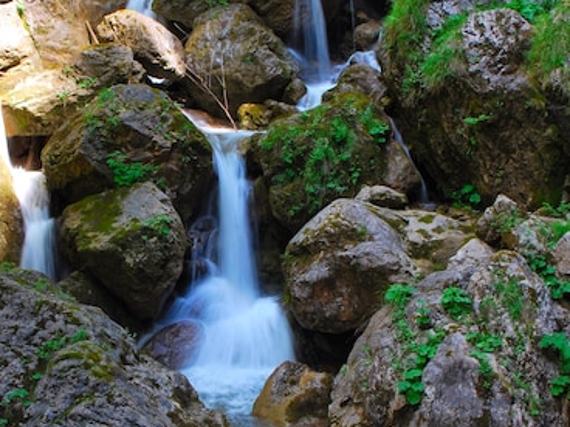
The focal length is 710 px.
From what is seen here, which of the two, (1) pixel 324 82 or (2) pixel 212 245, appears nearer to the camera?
(2) pixel 212 245

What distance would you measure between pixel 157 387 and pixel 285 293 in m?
3.05

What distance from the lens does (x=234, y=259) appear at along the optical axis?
994 centimetres

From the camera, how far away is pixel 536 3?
10.1 metres

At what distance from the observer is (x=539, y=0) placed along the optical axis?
34.1ft

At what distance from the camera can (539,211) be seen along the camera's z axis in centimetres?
860

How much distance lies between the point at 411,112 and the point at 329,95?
173 centimetres

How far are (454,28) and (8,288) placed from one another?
6.77 m

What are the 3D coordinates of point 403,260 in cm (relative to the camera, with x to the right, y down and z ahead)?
(123, 49, 752)

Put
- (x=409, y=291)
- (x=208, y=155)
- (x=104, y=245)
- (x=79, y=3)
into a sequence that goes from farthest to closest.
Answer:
1. (x=79, y=3)
2. (x=208, y=155)
3. (x=104, y=245)
4. (x=409, y=291)

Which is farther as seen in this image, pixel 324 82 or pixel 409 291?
pixel 324 82

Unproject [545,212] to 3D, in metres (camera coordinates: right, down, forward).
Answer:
(3.01, -0.01, 8.49)

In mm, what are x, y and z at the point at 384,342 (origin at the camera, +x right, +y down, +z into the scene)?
(860, 1123, 6254)

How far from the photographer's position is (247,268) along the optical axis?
994cm

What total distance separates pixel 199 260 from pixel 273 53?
456 centimetres

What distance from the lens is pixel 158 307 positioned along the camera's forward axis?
9.03 metres

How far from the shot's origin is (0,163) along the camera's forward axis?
9.11m

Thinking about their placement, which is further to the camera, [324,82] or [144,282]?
[324,82]

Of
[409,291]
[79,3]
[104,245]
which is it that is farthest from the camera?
[79,3]

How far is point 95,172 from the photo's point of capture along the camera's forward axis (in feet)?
30.0

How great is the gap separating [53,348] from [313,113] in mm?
5819

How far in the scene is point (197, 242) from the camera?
994 cm

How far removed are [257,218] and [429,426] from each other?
5.19m
